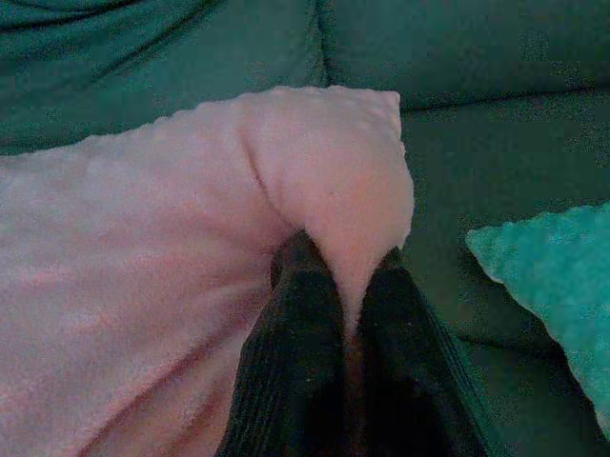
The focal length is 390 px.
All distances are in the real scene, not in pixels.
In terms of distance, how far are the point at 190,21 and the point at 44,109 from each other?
0.525ft

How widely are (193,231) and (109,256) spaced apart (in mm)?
23

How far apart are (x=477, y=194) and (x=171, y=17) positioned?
0.336 metres

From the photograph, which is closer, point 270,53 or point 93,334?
point 93,334

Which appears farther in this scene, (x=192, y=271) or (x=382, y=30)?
(x=382, y=30)

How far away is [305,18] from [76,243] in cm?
38.0

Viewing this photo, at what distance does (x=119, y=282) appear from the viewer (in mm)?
92

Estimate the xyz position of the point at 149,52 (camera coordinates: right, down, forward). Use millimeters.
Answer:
(-152, -165, 368)

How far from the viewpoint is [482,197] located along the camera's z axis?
0.354m

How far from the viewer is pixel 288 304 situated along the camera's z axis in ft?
0.212

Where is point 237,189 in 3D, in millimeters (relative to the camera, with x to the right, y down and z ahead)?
(-19, -9, 104)

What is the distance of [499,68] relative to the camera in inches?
16.62

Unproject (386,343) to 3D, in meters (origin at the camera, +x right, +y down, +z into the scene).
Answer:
(0.013, 0.019, 0.061)

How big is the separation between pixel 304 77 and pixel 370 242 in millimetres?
387

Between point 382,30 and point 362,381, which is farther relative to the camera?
point 382,30

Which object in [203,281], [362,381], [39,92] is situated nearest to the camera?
[362,381]

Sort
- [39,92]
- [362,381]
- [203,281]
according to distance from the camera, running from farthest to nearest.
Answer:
[39,92], [203,281], [362,381]

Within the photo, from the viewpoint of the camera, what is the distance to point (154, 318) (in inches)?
3.31

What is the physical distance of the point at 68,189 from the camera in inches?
4.91

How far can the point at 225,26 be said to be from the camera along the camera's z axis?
1.234 ft

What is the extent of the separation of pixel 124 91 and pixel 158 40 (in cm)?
6.0

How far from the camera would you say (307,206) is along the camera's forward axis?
82 millimetres

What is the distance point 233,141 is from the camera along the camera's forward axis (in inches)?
4.43
